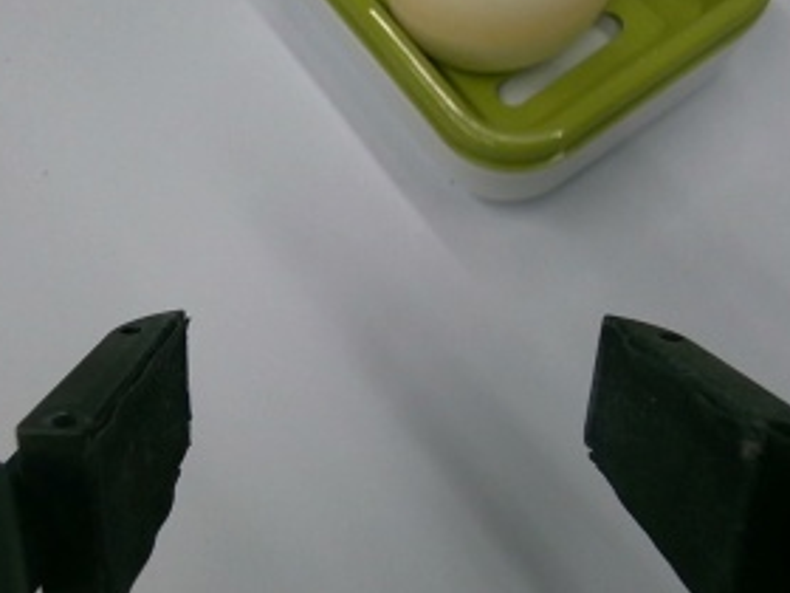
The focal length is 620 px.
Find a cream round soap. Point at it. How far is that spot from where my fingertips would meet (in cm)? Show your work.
Where the fingertips would meet: pixel (377, 340), depth ≈ 11.2 cm
Cream round soap: pixel (489, 15), depth ≈ 15.3 cm
Ahead = object depth − fingertip depth = 15.3 − 11.2 = 4.1 cm
Right of the fingertips ≈ 3.1 cm
Down from the fingertips ≈ -7.9 cm
Distance = √(ahead² + right² + down²) = √(4.1² + 3.1² + (-7.9)²) = 9.4 cm
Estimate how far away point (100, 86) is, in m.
0.21
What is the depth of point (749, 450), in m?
0.07
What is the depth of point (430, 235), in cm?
18.0
